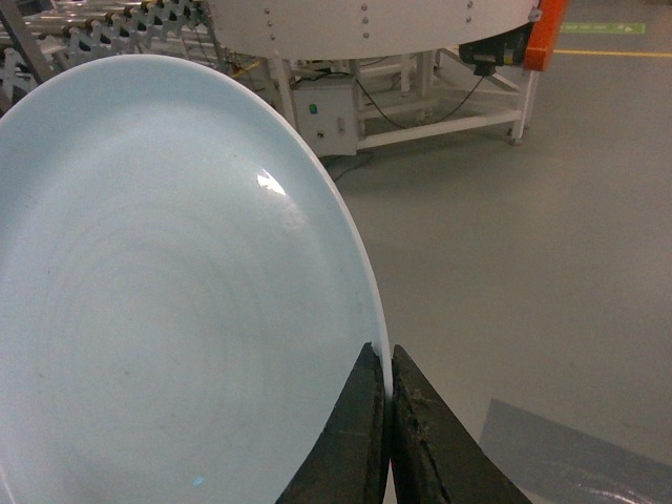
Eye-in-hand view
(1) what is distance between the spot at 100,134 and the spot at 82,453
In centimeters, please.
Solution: About 10.5cm.
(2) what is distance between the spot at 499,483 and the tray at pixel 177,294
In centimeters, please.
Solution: About 10.4cm.
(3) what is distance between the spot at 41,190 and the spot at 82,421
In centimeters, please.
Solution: About 8.0cm.
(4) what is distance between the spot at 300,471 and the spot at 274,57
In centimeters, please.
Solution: About 174.4cm.
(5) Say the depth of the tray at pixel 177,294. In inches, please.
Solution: Around 5.1in.
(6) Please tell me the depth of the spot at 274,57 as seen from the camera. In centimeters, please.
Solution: About 158.7cm.
